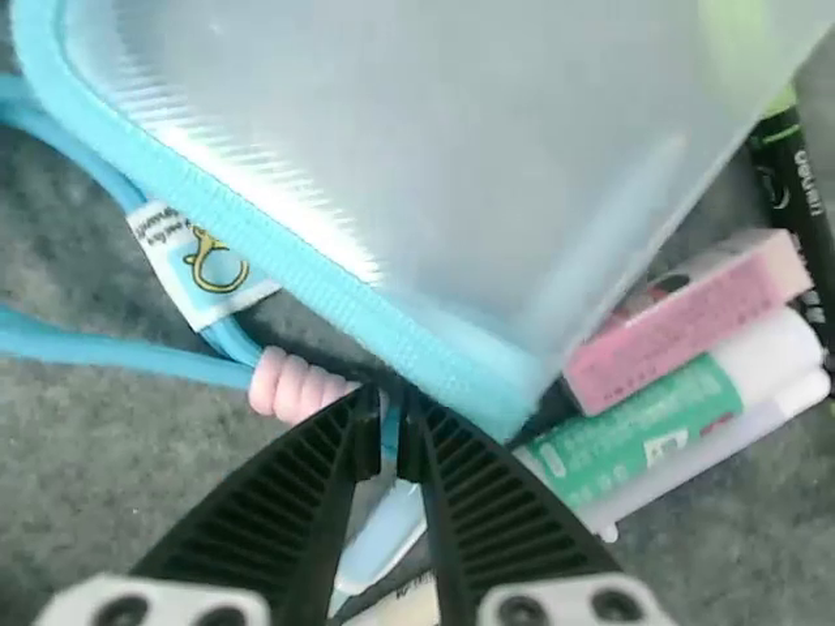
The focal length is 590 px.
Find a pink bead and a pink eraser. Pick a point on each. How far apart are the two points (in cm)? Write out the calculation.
Pink bead: pixel (294, 386), depth: about 15.6 cm
Pink eraser: pixel (685, 320), depth: about 15.0 cm
Gap across the image: about 10.2 cm
Depth gap = 15.6 - 15.0 = 0.6 cm
Total distance = sqrt(gap across the image^2 + depth gap^2) = sqrt(10.2^2 + 0.6^2) = 10.2 cm
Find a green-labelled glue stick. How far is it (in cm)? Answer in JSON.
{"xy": [652, 417], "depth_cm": 15.5}
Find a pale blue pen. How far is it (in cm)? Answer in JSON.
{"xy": [380, 540], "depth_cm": 15.8}
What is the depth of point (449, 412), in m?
0.122
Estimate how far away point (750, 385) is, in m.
0.156
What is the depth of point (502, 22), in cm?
14.4
